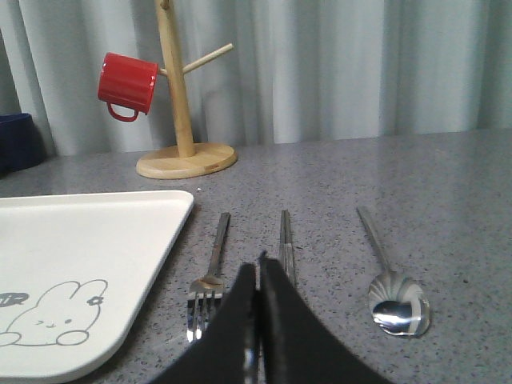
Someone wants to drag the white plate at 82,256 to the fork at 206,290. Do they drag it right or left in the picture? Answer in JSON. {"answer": "right"}
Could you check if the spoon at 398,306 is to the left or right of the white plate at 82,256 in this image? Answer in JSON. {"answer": "right"}
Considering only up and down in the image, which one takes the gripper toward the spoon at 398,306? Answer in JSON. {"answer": "down"}
